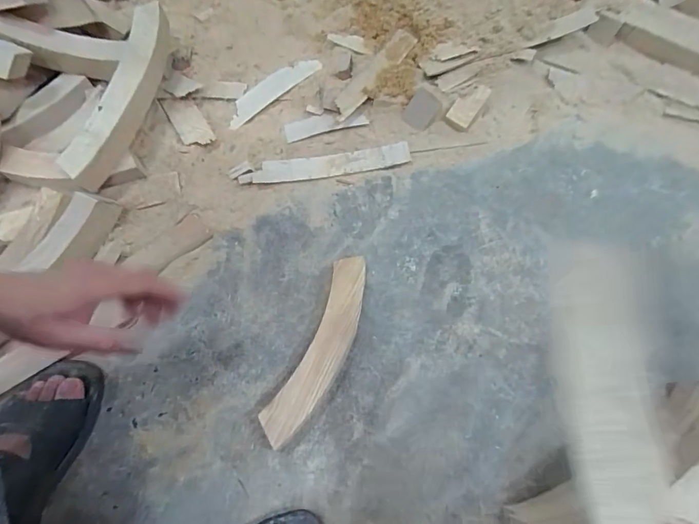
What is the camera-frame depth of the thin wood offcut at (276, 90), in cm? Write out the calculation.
Edge pixels: (229, 128), (320, 62)
Real size across the view ≈ 20.1 cm
Size in the image = √((320 - 229)² + (128 - 62)²) = 112 px
Focal length ≈ 380 px
Depth = focal length · real size / size in the image = 380 · 20.1 / 112 = 68.2 cm
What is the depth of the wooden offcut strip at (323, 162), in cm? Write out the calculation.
Edge pixels: (237, 178), (410, 154)
Real size across the view ≈ 28.9 cm
Size in the image = √((410 - 237)² + (178 - 154)²) = 175 px
Depth = focal length · real size / size in the image = 380 · 28.9 / 175 = 62.8 cm
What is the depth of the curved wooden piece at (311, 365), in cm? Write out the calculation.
Edge pixels: (364, 258), (270, 446)
Real size across the view ≈ 27.7 cm
Size in the image = √((364 - 270)² + (446 - 258)²) = 210 px
Depth = focal length · real size / size in the image = 380 · 27.7 / 210 = 50.1 cm
